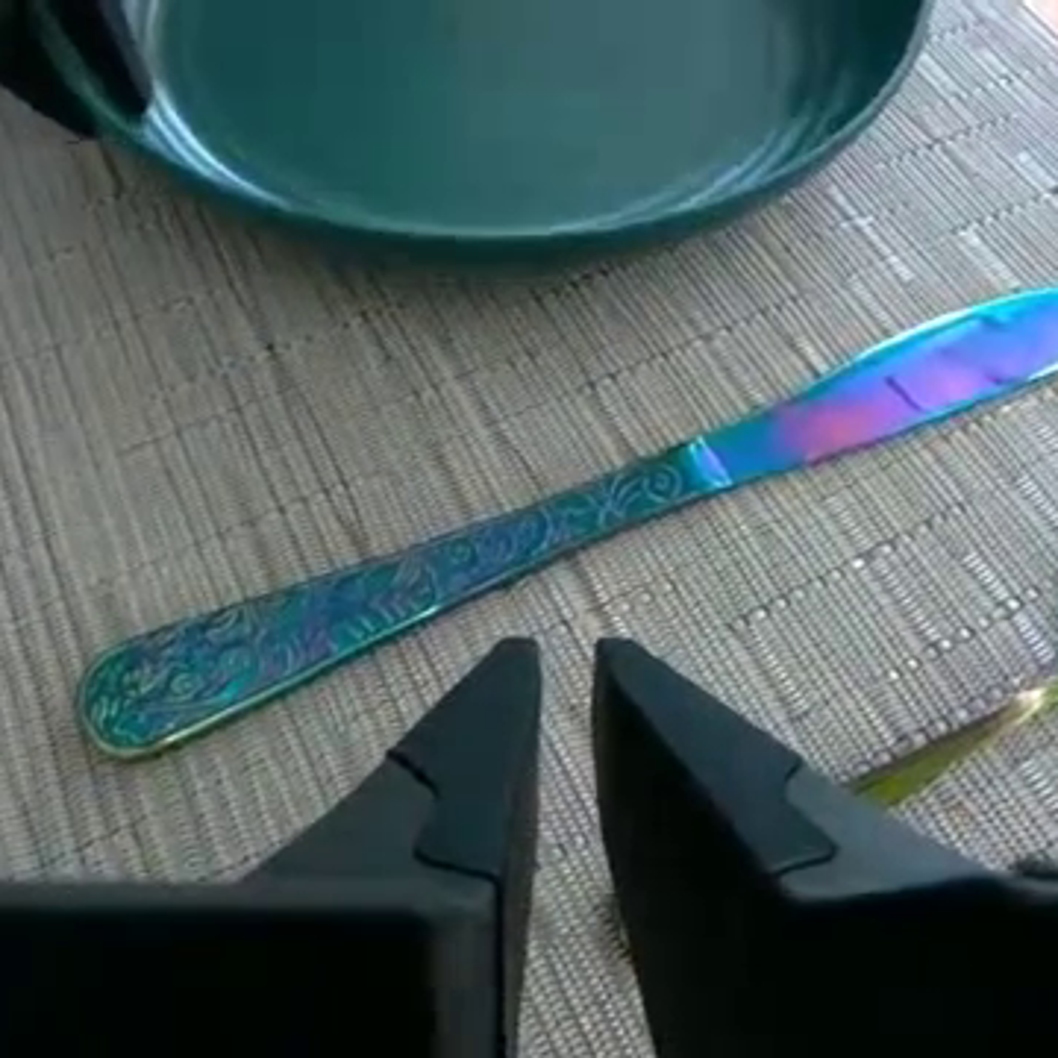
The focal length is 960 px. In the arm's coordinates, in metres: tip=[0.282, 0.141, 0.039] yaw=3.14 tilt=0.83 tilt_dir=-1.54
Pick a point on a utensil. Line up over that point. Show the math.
Utensil: at (198, 671)
Spot straight below the gripper: (576, 792)
Gap right in the picture: about -0.064 m
Gap up in the picture: about 0.020 m
Picture right, in the arm's axes = (cos(yaw), sin(yaw)) = (cos(3.14), sin(3.14)) = (-1.000, 0.002)
Picture up, in the arm's axes = (-sin(yaw), cos(yaw)) = (-0.002, -1.000)
Move = gap right * picture right + gap up * picture up = -0.064 * (-1.000, 0.002) + 0.020 * (-0.002, -1.000) = (0.064, -0.020) m
Target = tip + move = (0.282, 0.141) + (0.064, -0.020) = (0.346, 0.121) m
Distance to move = sqrt(0.064^2 + (-0.020)^2) = 0.067 m
Lined up before the move (within 0.02 m)? 0.067 >= 0.02, so no
